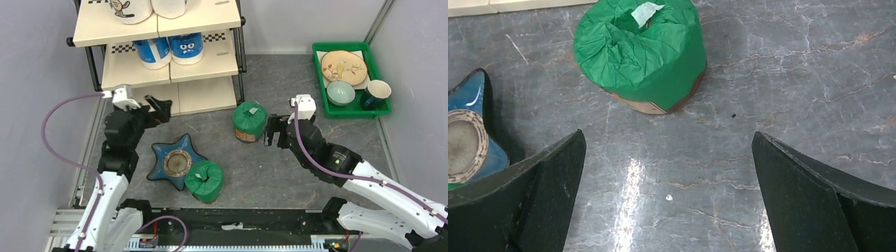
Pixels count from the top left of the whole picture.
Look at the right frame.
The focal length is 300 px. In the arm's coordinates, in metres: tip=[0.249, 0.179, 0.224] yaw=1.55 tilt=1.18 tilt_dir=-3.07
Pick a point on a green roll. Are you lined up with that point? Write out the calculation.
Green roll: at (640, 54)
Going straight down, the gripper lands at: (708, 169)
Error right in the image ≈ -0.042 m
Error up in the image ≈ 0.088 m
Image right, in the arm's axes = (cos(yaw), sin(yaw)) = (cos(1.55), sin(1.55)) = (0.021, 1.000)
Image up, in the arm's axes = (-sin(yaw), cos(yaw)) = (-1.000, 0.021)
Move = error right × image right + error up × image up = -0.042 × (0.021, 1.000) + 0.088 × (-1.000, 0.021) = (-0.089, -0.040) m
Goal = tip + move = (0.249, 0.179) + (-0.089, -0.040) = (0.160, 0.139) m
Distance to move = √((-0.089)² + (-0.040)²) = 0.098 m
Lined up (within 0.02 m)? 0.098 ≥ 0.02, so no
